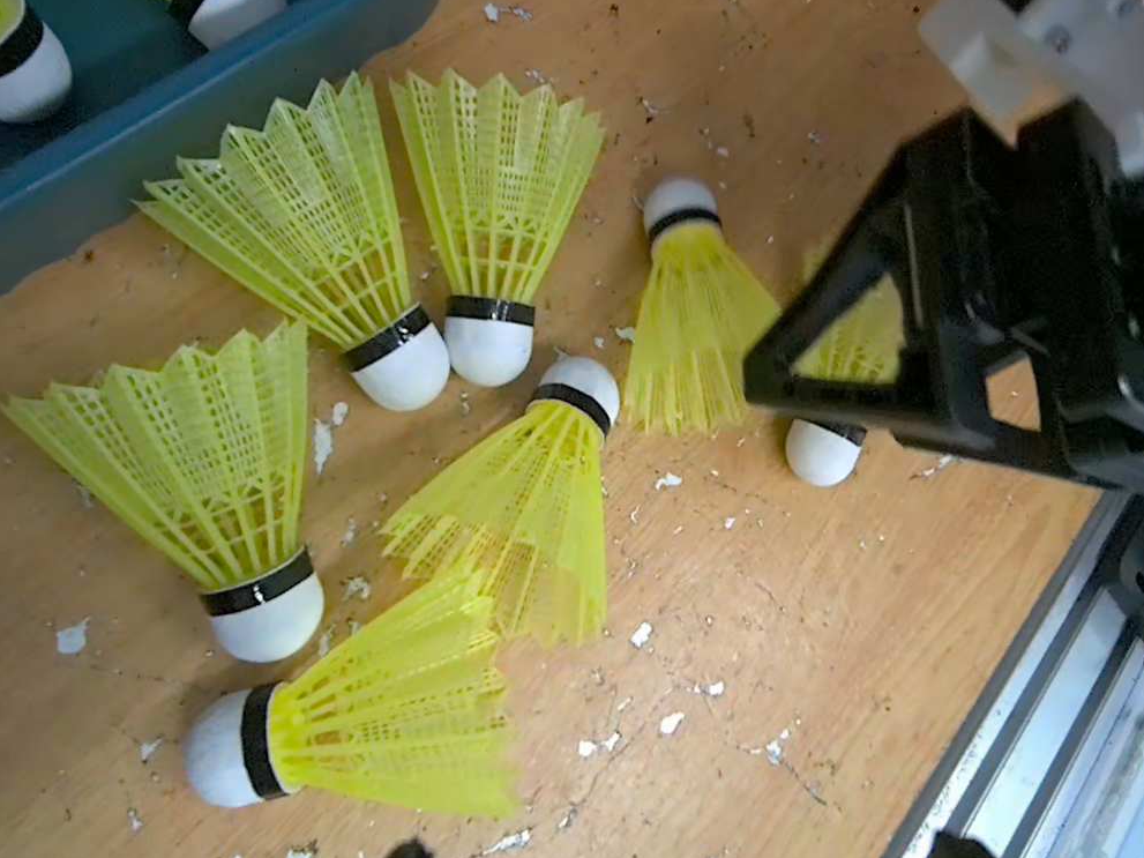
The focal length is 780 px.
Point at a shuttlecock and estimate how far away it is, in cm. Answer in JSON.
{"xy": [178, 440], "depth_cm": 17.8}
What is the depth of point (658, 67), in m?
0.297
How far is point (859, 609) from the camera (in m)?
0.304
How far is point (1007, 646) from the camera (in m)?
0.335
